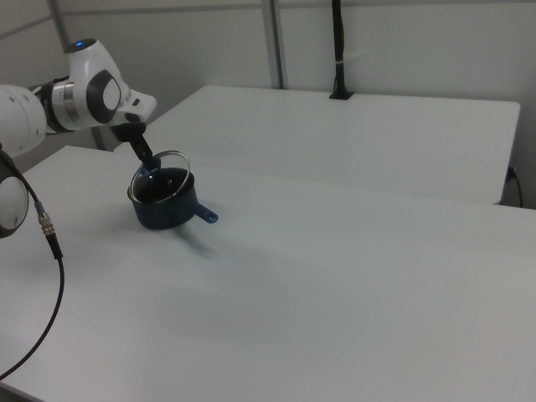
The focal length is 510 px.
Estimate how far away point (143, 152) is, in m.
1.155
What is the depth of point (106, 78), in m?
1.000
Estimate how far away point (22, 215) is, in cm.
67.1
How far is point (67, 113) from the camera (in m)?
0.975
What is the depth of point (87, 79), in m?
0.973
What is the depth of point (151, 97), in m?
1.107
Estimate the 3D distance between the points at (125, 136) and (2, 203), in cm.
53.0
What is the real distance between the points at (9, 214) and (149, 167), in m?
0.559
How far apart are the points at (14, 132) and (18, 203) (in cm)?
13.3
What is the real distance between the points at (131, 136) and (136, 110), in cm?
8.5
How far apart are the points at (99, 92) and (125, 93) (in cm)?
11.8
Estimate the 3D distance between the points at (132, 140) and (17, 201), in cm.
51.8
